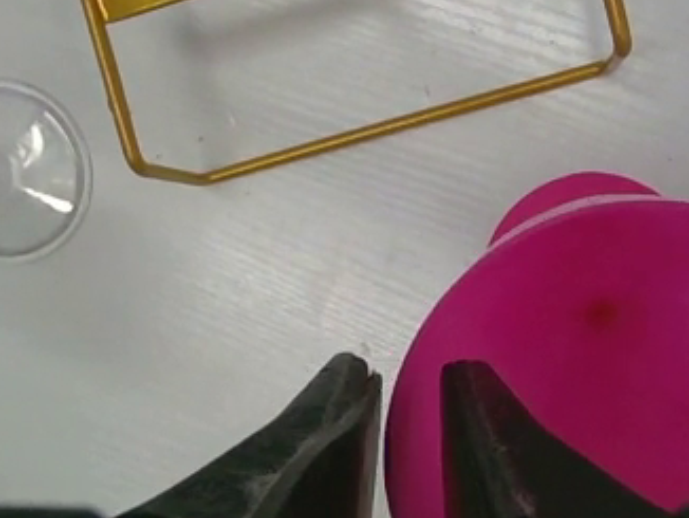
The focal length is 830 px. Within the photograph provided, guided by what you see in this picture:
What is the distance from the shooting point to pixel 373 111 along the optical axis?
0.288m

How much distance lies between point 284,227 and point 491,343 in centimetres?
17.8

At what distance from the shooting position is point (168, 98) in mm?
305

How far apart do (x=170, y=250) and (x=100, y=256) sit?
2.8 centimetres

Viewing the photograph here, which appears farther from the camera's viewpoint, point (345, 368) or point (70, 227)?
point (70, 227)

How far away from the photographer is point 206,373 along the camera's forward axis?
1.042 ft

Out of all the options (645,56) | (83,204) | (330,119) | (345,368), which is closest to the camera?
(345,368)

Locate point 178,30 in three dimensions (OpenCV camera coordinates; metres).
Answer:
(-0.058, -0.081, 0.300)

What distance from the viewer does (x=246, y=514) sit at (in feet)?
0.247

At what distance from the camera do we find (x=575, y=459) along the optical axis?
9.1 centimetres

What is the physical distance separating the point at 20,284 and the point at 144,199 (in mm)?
62

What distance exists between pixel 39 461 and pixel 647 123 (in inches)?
10.40

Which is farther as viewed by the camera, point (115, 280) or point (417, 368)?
point (115, 280)

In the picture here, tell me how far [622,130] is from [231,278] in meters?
0.148

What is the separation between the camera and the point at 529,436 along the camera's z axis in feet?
0.324

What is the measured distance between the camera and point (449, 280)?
0.291 metres

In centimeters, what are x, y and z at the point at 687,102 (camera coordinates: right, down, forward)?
(11.3, -5.2, 26.4)

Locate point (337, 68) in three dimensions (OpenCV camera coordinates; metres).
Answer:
(-0.002, -0.066, 0.289)

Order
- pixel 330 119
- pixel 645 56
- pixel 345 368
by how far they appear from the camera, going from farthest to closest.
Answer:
pixel 330 119
pixel 645 56
pixel 345 368

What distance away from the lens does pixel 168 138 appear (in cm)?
30.7

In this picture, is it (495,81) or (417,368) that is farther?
(495,81)

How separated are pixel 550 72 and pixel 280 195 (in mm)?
104

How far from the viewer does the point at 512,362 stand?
13.1cm
